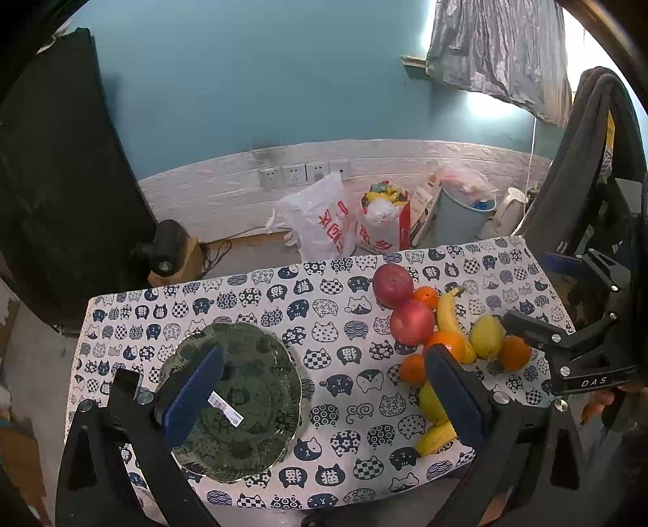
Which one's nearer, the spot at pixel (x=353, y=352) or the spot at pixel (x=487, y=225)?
the spot at pixel (x=353, y=352)

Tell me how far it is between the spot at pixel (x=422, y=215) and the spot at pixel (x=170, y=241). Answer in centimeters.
99.7 cm

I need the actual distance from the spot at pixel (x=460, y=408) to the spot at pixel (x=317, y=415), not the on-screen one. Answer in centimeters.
27.5 cm

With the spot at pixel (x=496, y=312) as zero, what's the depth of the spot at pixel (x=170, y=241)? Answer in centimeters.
42.1 cm

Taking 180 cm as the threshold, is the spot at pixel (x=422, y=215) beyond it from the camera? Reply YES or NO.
NO

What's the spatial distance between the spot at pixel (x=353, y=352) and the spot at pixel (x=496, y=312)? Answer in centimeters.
31.2 cm

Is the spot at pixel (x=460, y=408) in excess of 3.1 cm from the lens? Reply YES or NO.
YES

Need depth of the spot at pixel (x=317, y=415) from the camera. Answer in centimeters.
30.4 cm

